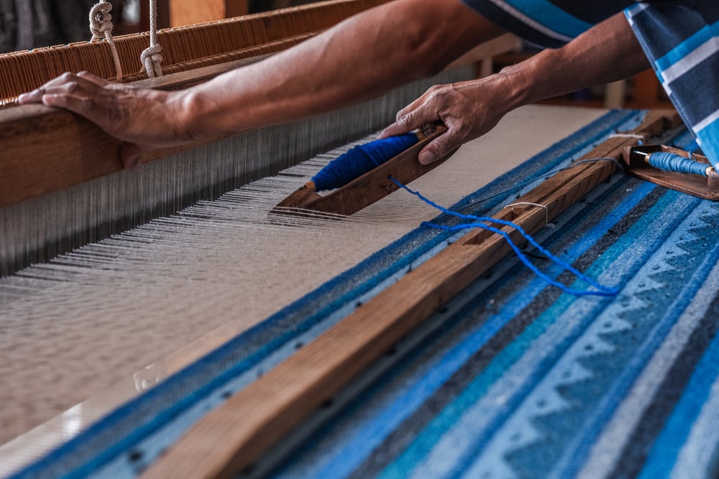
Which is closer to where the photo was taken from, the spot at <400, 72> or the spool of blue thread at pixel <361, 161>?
The spot at <400, 72>.
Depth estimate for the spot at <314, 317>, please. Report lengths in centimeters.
About 101.7 cm.
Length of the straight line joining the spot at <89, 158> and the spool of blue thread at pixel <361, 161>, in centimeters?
It's about 32.1 cm.
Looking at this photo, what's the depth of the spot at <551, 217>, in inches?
I'd say 48.9 in.
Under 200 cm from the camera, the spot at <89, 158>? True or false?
True.
